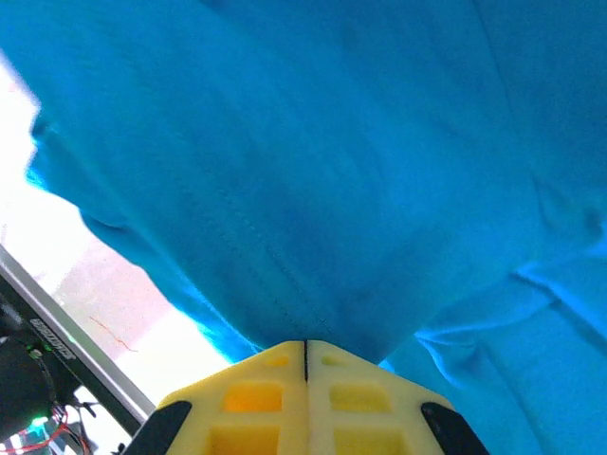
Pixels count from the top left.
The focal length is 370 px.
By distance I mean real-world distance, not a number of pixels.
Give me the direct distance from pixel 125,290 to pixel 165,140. approximately 13.4 centimeters
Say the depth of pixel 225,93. approximately 13.3 centimeters
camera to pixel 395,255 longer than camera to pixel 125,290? no
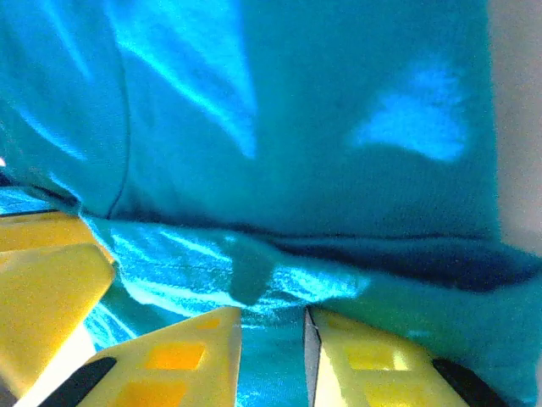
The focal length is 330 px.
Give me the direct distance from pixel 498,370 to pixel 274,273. approximately 5.4 centimeters
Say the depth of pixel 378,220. approximately 7.8 centimeters
